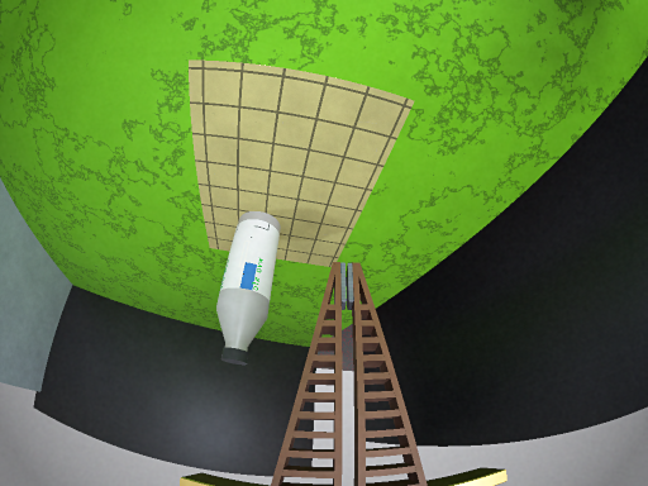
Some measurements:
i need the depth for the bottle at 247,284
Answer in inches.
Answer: 11.8 inches
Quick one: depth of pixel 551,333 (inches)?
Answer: 14.1 inches
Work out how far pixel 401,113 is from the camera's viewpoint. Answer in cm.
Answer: 23.9 centimetres
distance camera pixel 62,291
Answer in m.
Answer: 0.606 metres
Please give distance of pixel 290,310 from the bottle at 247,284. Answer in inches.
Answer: 14.5 inches
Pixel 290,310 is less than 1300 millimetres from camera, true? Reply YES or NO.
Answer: YES
